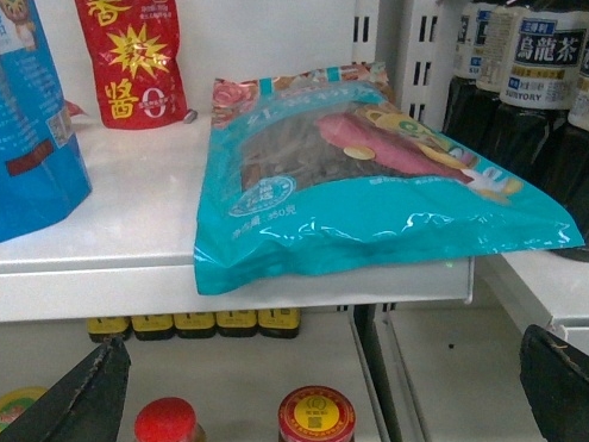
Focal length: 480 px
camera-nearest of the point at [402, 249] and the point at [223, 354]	The point at [402, 249].
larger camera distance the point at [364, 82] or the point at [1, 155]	The point at [364, 82].
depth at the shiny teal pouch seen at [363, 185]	27.3 cm.
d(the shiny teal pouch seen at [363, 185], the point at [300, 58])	34.3 cm.
